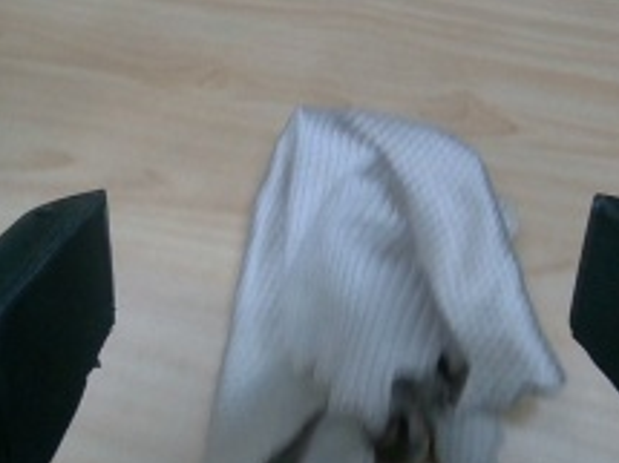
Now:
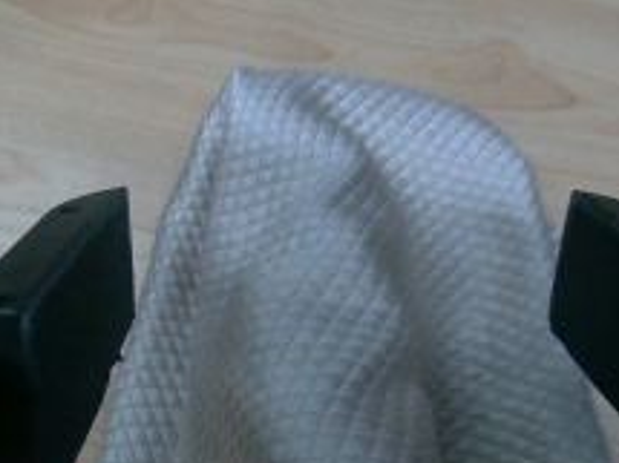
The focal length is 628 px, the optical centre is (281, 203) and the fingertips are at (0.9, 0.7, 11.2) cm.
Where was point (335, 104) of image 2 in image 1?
[361, 126]
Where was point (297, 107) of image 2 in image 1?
[338, 129]
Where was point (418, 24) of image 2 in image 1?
[408, 83]
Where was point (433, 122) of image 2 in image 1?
[421, 135]
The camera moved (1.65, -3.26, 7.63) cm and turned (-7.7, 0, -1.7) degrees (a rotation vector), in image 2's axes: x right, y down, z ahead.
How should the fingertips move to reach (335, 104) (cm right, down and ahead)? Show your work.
In image 1: (361, 126)
Lens distortion: small
With the camera's turn undone = (361, 126) rotated by (7.7, 0, 1.7) degrees = (367, 41)
Parallax in y = 41 - 104 = -63 px
Pixels from centre = 41 - 203 = -162 px
Depth = (focal length · move down - pixels from centre · move ahead) / parallax = (628 · (-3.26) - (-162) · 7.63) / (-63) = (-2047.28 - (-1236.06)) / (-63) = -811.22 / (-63) = 12.9 cm
Right of the camera = (x - centre x) · depth / focal length = (335 - 281) · 12.9 / 628 = 1.1 cm
Down from the camera = (y - centre y) · depth / focal length = (104 - 203) · 12.9 / 628 = -2.0 cm
Offset = (right, down, depth) - fingertips = (1.1, -2.0, 12.9) - (0.9, 0.7, 11.2) = (0.2, -2.7, 1.7) cm
Between the fingers? no
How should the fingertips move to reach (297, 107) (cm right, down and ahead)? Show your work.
In image 1: (338, 129)
Lens distortion: small
With the camera's turn undone = (338, 129) rotated by (7.7, 0, 1.7) degrees = (343, 43)
Parallax in y = 43 - 107 = -64 px
Pixels from centre = 43 - 203 = -160 px
Depth = (focal length · move down - pixels from centre · move ahead) / parallax = (628 · (-3.26) - (-160) · 7.63) / (-64) = (-2047.28 - (-1220.8)) / (-64) = -826.48 / (-64) = 12.9 cm
Right of the camera = (x - centre x) · depth / focal length = (297 - 281) · 12.9 / 628 = 0.3 cm
Down from the camera = (y - centre y) · depth / focal length = (107 - 203) · 12.9 / 628 = -2.0 cm
Offset = (right, down, depth) - fingertips = (0.3, -2.0, 12.9) - (0.9, 0.7, 11.2) = (-0.6, -2.7, 1.7) cm
Between the fingers? no
